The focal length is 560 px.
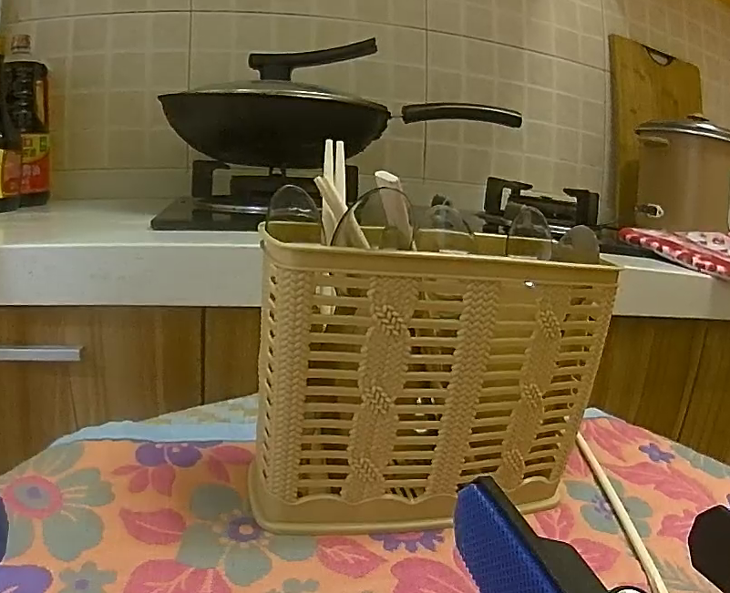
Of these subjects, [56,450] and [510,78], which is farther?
[510,78]

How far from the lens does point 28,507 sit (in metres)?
0.23

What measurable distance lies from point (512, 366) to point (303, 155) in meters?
0.48

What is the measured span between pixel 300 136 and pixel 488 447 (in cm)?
47.7

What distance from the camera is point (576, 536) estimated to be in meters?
0.28

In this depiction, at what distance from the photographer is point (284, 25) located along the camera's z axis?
947mm

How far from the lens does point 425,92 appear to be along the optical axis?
104.4 cm

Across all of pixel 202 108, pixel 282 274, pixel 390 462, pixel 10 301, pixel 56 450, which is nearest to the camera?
pixel 282 274

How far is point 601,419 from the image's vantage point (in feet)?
1.42

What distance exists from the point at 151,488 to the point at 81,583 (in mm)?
83

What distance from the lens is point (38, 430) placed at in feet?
1.42

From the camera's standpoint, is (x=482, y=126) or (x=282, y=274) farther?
(x=482, y=126)

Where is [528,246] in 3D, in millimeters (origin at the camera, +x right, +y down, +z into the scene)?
(99, -30, 327)

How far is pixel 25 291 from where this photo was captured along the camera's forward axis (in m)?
0.39

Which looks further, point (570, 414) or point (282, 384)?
point (570, 414)

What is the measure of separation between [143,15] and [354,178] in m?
0.52

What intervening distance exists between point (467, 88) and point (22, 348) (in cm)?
94.8

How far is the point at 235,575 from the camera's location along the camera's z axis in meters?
0.23

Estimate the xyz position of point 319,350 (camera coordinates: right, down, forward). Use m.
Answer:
(-0.020, 0.023, 0.242)

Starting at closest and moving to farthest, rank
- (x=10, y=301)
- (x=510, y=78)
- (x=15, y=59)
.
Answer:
(x=10, y=301) < (x=15, y=59) < (x=510, y=78)

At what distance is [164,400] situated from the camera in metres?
0.46

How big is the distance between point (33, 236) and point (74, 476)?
0.854 feet

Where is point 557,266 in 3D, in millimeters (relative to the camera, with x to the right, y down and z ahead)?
(94, -15, 259)
